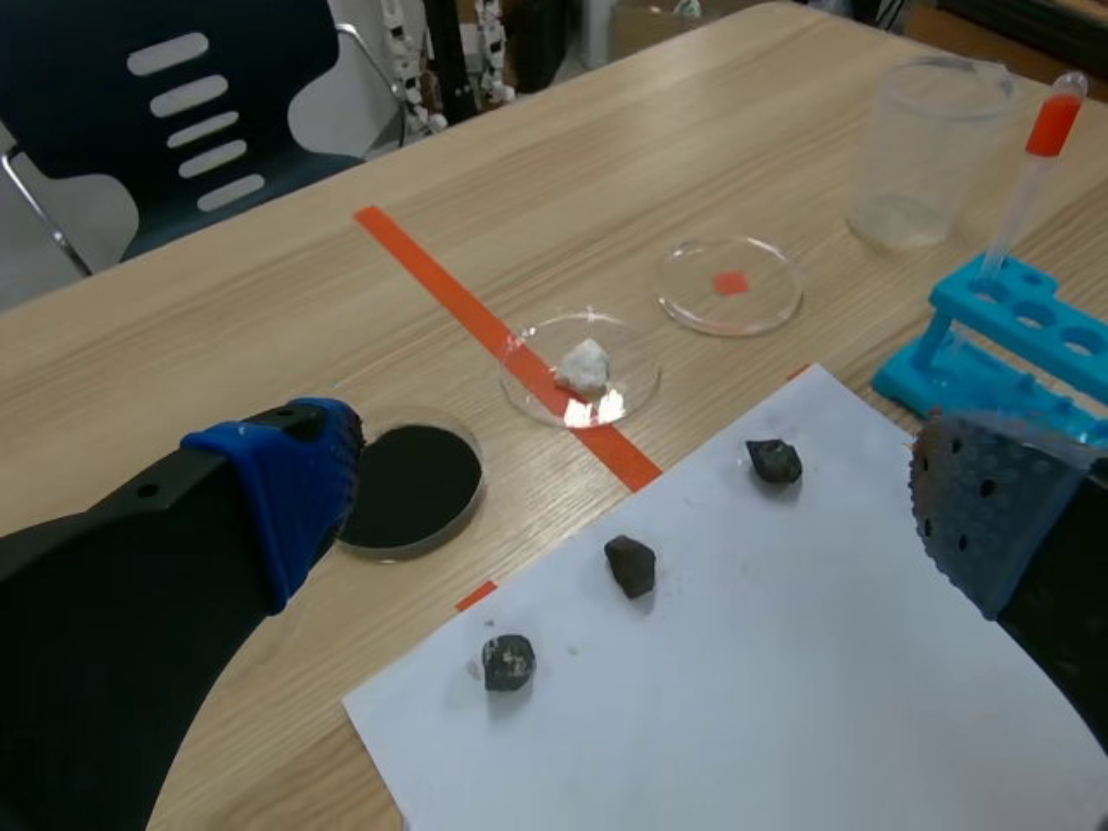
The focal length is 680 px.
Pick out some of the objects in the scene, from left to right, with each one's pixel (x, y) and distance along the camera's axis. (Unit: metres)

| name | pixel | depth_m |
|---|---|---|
| dark blue chair | [186, 104] | 0.933 |
| petri dish with black powder | [421, 476] | 0.346 |
| dark rock | [508, 662] | 0.264 |
| white rock | [586, 369] | 0.375 |
| dark rock | [632, 563] | 0.295 |
| clear petri dish | [634, 380] | 0.386 |
| clear petri dish | [731, 286] | 0.432 |
| white paper sheet | [764, 636] | 0.288 |
| dark rock | [774, 461] | 0.325 |
| clear plastic beaker | [934, 125] | 0.384 |
| blue test tube rack | [1018, 310] | 0.309 |
| plastic tube with orange cap | [1053, 127] | 0.251 |

